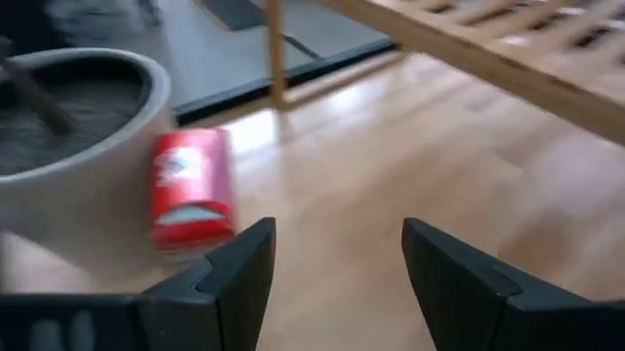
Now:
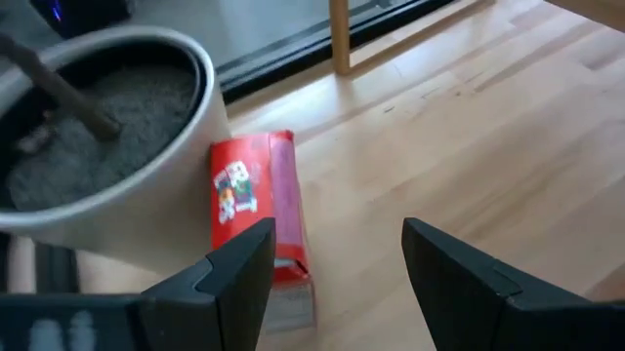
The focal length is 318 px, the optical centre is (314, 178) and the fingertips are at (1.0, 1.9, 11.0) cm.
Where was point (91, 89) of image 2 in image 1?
[46, 94]
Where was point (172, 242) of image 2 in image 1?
[111, 228]
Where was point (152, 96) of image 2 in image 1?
[105, 101]
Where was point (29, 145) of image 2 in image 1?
out of view
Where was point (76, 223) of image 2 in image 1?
[14, 192]
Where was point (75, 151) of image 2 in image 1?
[27, 143]
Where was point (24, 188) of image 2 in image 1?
out of view
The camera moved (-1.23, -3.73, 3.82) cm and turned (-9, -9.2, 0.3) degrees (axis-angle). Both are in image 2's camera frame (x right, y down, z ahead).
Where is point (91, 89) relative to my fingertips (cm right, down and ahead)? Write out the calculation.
Match in image 1: (46, 94)
Lens distortion: small
Corrected for the turn = (46, 94) rotated by (9, 9.2, -0.3) degrees = (112, 52)
Shift in y = 52 − 89 = -37 px
Pixels from centre = 52 − 178 = -126 px
Depth = (focal length × move down − pixels from centre × move ahead) / shift = (318 × (-3.73) − (-126) × 3.82) / (-37) = (-1186.14 − (-481.32)) / (-37) = -704.82 / (-37) = 19.0 cm
Right of the camera ≈ -13.6 cm
Down from the camera ≈ -5.4 cm
From the fingertips = (right, down, depth) − fingertips = (-13.6, -5.4, 19.0) − (1.0, 1.9, 11.0) = (-14.6, -7.3, 8.0) cm
Would closing now pinch that exact spot? no
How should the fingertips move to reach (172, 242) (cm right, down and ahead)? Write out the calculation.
Match in image 1: (111, 228)
Lens distortion: small
Corrected for the turn = (111, 228) rotated by (9, 9.2, -0.3) degrees = (179, 176)
Shift in y = 176 − 242 = -66 px
Pixels from centre = 176 − 178 = -2 px
Depth = (focal length × move down − pixels from centre × move ahead) / shift = (318 × (-3.73) − (-2) × 3.82) / (-66) = (-1186.14 − (-7.64)) / (-66) = -1178.5 / (-66) = 17.9 cm
Right of the camera = (x − centre x) × depth / focal length = (172 − 314) × 17.9 / 318 = -8.0 cm
Down from the camera = (y − centre y) × depth / focal length = (242 − 178) × 17.9 / 318 = 3.6 cm
From the fingertips = (right, down, depth) − fingertips = (-8.0, 3.6, 17.9) − (1.0, 1.9, 11.0) = (-9.0, 1.7, 6.9) cm
Would closing now pinch that exact spot? no
